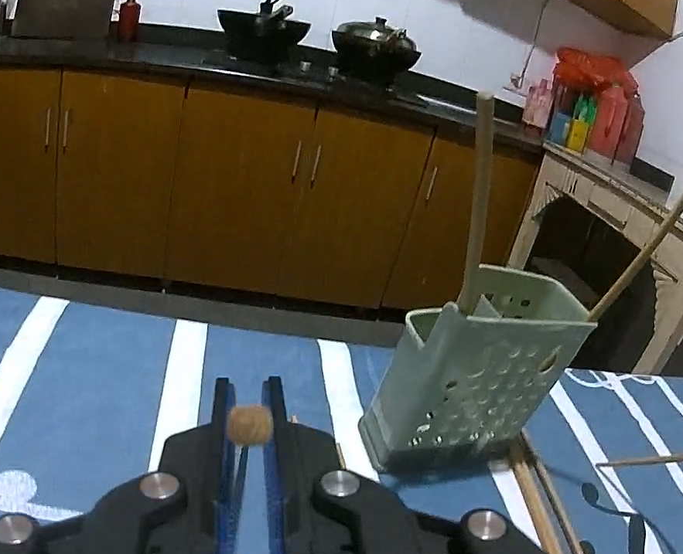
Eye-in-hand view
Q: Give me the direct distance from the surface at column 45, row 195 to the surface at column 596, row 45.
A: 252.2 centimeters
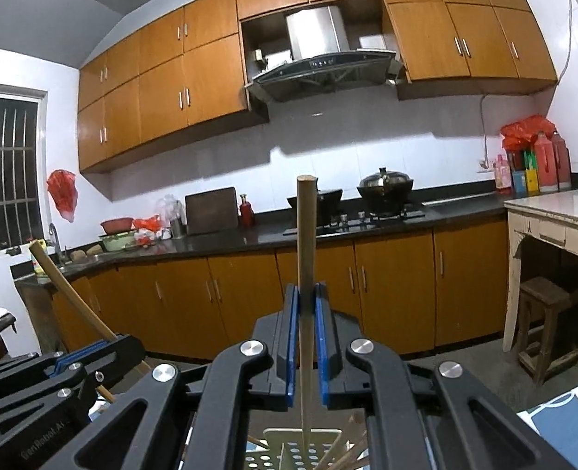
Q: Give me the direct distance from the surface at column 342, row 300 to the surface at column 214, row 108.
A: 130.9 centimeters
